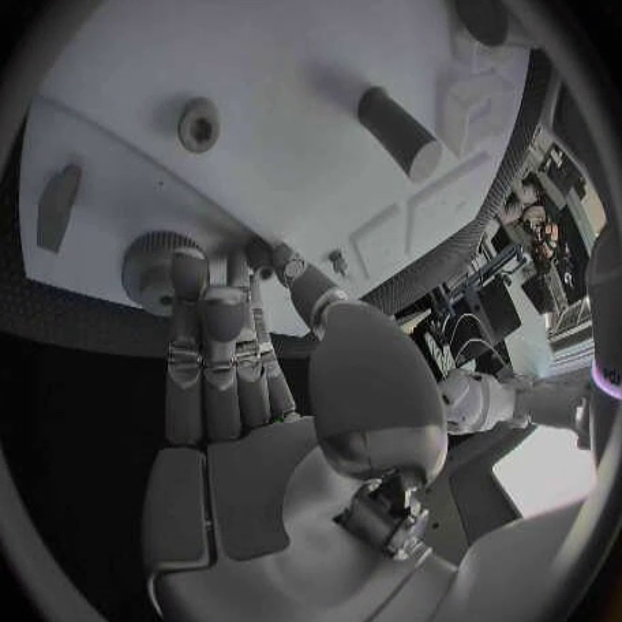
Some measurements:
Between the spot at (323, 232) and the spot at (306, 333), the one closer to the camera is the spot at (323, 232).
Straight-line distance, the spot at (306, 333) to the spot at (163, 229): 31 centimetres.
Measured from the camera, the spot at (143, 336) is 15 centimetres away.
Relative to the camera, the spot at (330, 131) sits at a depth of 7 centimetres.
Of the spot at (163, 229) and the spot at (400, 193), the camera is farther from the spot at (400, 193).
The spot at (169, 209) lies at roughly 7 centimetres from the camera.
A straight line from the spot at (323, 232) to the spot at (143, 336) would be 21 centimetres long.
